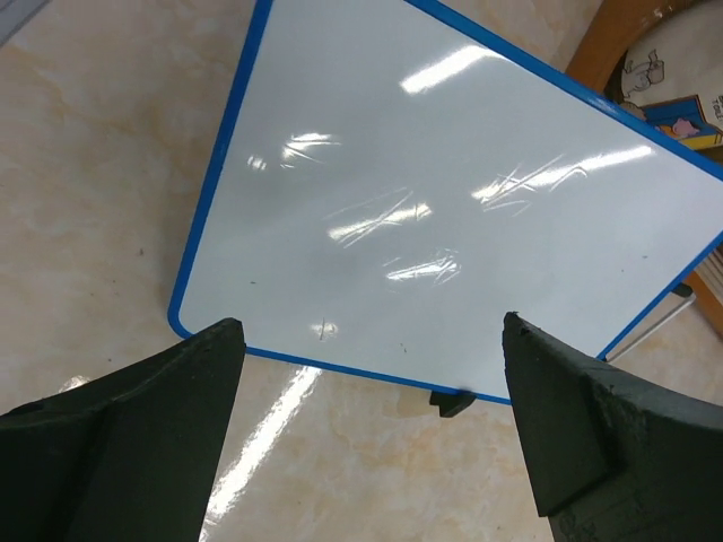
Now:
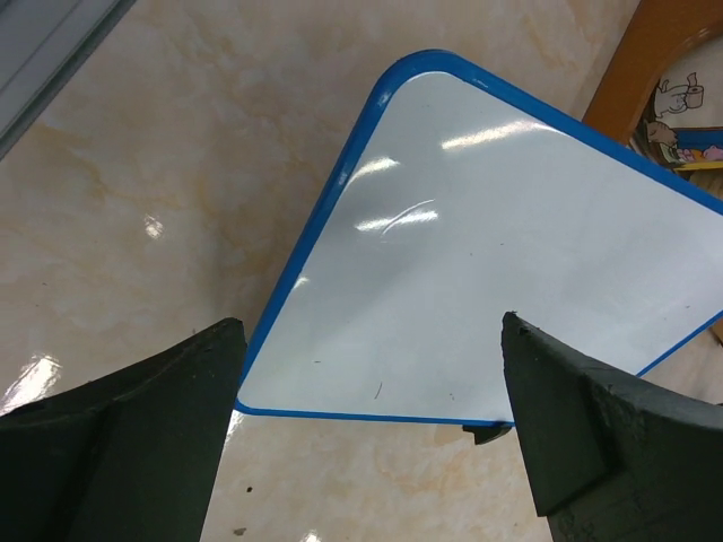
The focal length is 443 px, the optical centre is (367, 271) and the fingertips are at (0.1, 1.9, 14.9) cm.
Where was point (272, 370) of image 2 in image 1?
[206, 285]
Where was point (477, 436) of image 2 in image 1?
[441, 408]
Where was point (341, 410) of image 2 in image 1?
[291, 351]
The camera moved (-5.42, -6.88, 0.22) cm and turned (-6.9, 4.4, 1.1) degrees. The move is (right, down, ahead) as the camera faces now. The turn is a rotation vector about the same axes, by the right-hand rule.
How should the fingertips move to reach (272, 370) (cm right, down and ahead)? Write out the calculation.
Match in image 1: (206, 285)
Lens distortion: small
With the camera's turn undone = (206, 285) rotated by (6.9, -4.4, -1.1) degrees = (165, 235)
Shift in y = 235 - 370 = -135 px
Pixels from centre = 235 - 271 = -36 px
Depth = (focal length × move down - pixels from centre × move ahead) / shift = (443 × (-6.88) - (-36) × 0.22) / (-135) = (-3047.84 - (-7.92)) / (-135) = -3039.92 / (-135) = 22.5 cm
Right of the camera = (x - centre x) × depth / focal length = (272 - 367) × 22.5 / 443 = -4.8 cm
Down from the camera = (y - centre y) × depth / focal length = (370 - 271) × 22.5 / 443 = 5.0 cm
Offset = (right, down, depth) - fingertips = (-4.8, 5.0, 22.5) - (0.1, 1.9, 14.9) = (-4.9, 3.1, 7.6) cm
Is that point where the fingertips would close? no
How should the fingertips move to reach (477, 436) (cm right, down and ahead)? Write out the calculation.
Match in image 1: (441, 408)
Lens distortion: small
With the camera's turn undone = (441, 408) rotated by (6.9, -4.4, -1.1) degrees = (407, 349)
Shift in y = 349 - 436 = -87 px
Pixels from centre = 349 - 271 = 78 px
Depth = (focal length × move down - pixels from centre × move ahead) / shift = (443 × (-6.88) - 78 × 0.22) / (-87) = (-3047.84 - 17.16) / (-87) = -3065 / (-87) = 35.2 cm
Right of the camera = (x - centre x) × depth / focal length = (477 - 367) × 35.2 / 443 = 8.7 cm
Down from the camera = (y - centre y) × depth / focal length = (436 - 271) × 35.2 / 443 = 13.1 cm
Offset = (right, down, depth) - fingertips = (8.7, 13.1, 35.2) - (0.1, 1.9, 14.9) = (8.6, 11.2, 20.3) cm
Is that point where the fingertips would close? no
